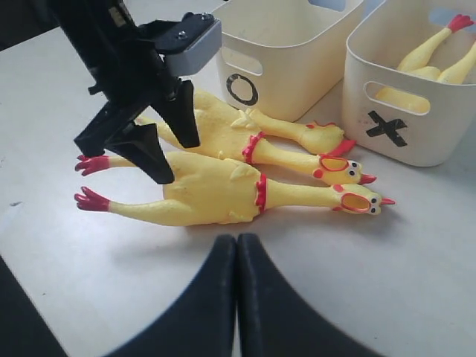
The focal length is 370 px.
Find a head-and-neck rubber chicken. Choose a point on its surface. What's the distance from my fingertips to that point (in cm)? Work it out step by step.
Where the fingertips would meet: pixel (235, 260), depth ≈ 12.0 cm
Head-and-neck rubber chicken: pixel (212, 190), depth ≈ 42.6 cm
Forward = object depth - fingertip depth = 42.6 - 12.0 = 30.6 cm
Right of the fingertips ≈ -2.8 cm
Down from the fingertips ≈ -0.1 cm
Distance = sqrt(forward^2 + right^2 + down^2) = sqrt(30.6^2 + (-2.8)^2 + (-0.1)^2) = 30.7 cm
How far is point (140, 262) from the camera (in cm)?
43.9
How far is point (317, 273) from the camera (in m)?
0.41
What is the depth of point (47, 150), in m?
0.59
